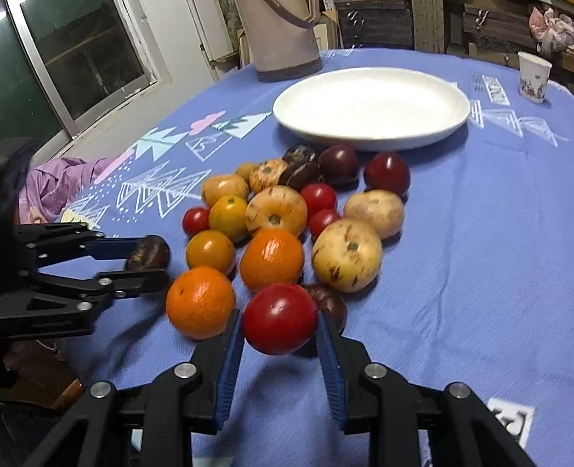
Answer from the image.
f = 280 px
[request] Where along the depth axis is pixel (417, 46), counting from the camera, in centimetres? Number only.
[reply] 110.2
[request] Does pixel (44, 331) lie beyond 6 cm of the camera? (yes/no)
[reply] yes
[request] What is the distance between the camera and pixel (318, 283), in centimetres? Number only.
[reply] 17.5
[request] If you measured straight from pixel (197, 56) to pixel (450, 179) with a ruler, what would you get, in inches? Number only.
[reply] 65.1
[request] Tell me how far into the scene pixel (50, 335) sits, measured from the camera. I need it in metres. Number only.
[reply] 0.110
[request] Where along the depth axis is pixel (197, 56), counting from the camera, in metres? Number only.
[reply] 1.373
